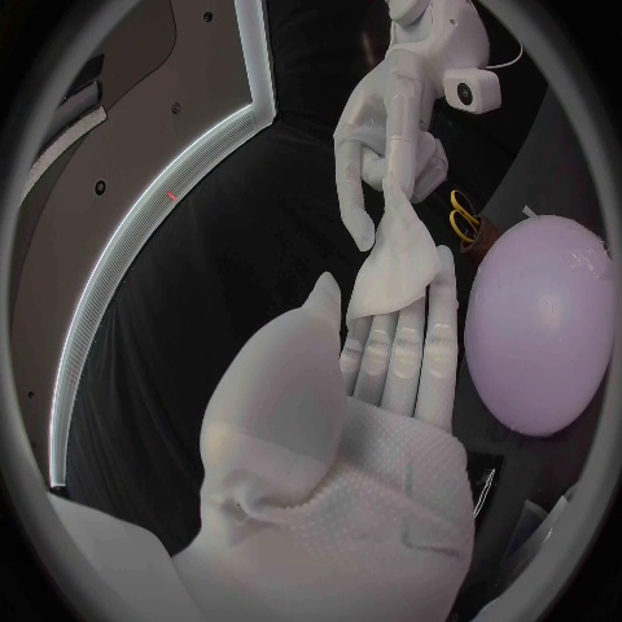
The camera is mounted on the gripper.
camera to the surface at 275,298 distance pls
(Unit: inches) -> 26.3in
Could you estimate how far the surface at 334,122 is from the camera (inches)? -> 34.2in
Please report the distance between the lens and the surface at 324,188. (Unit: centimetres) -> 81.0cm
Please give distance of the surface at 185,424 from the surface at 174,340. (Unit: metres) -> 0.308m
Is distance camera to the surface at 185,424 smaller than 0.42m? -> no
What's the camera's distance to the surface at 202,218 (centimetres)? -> 85.1cm
